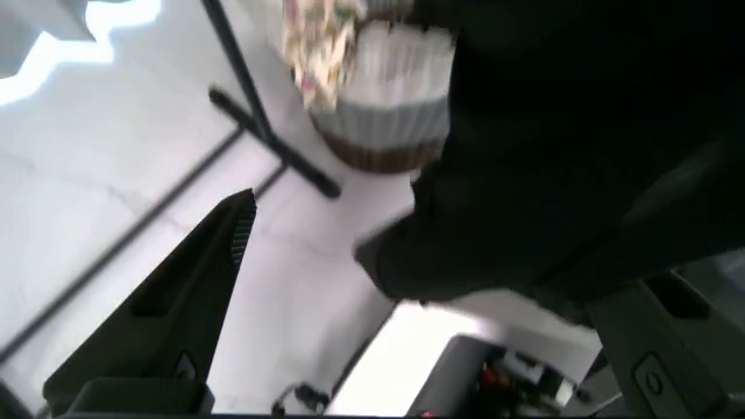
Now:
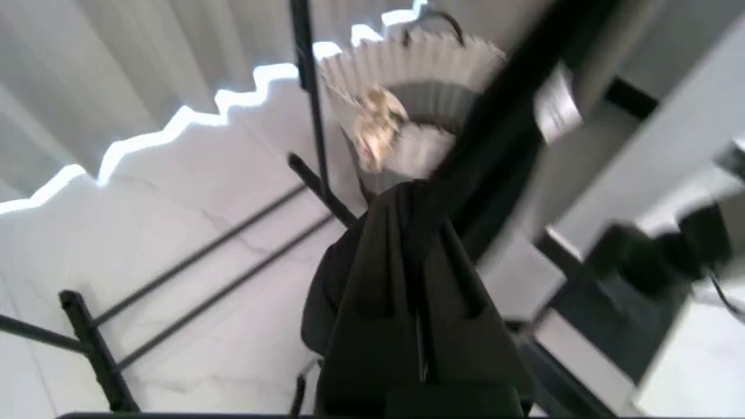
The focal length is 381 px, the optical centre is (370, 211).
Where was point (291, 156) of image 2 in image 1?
[213, 90]
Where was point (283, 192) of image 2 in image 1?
[216, 142]
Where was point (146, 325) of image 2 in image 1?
[65, 354]
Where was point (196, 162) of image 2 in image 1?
[81, 118]
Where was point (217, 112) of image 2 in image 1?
[92, 38]
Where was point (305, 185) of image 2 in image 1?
[241, 129]
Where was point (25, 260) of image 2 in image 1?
out of view
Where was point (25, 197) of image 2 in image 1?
out of view
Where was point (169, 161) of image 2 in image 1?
[41, 122]
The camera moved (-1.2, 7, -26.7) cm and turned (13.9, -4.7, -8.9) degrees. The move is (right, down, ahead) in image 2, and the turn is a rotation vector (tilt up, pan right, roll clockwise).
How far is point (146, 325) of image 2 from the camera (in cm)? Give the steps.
In image 1: (65, 354)
Lens distortion: small
Without the rotation = (65, 354) rotated by (-13.9, 4.7, 8.9) degrees = (57, 406)
Parallax in x = 57 - 146 = -89 px
Pixels from centre = 57 - 370 = -313 px
Depth = (focal length * move right - pixels from centre * move ahead) / parallax = (381 * (-1.2) - (-313) * (-26.7)) / (-89) = (-457.2 - 8357.1) / (-89) = -8814.3 / (-89) = 99.0 cm
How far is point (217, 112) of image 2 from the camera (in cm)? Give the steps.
In image 1: (92, 38)
Lens distortion: small
Without the rotation = (92, 38) rotated by (-13.9, 4.7, 8.9) degrees = (176, 113)
Parallax in x = 176 - 217 = -41 px
Pixels from centre = 176 - 370 = -194 px
Depth = (focal length * move right - pixels from centre * move ahead) / parallax = (381 * (-1.2) - (-194) * (-26.7)) / (-41) = (-457.2 - 5179.8) / (-41) = -5637 / (-41) = 137.5 cm
